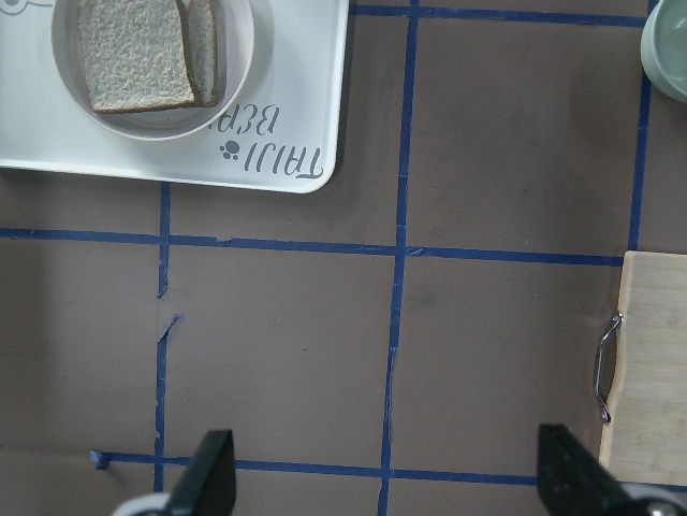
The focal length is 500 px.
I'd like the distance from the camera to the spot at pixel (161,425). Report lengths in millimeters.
The distance between the lens and the spot at pixel (161,425) is 523 millimeters.
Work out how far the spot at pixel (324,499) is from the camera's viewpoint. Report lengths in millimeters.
The distance between the lens and the spot at pixel (324,499) is 531 millimeters.
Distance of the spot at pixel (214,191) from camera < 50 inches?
Yes.
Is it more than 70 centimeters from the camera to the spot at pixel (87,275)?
No.
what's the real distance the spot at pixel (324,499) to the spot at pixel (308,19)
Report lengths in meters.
The vector from the spot at pixel (324,499) to the spot at pixel (308,19) has a length of 0.496 meters.
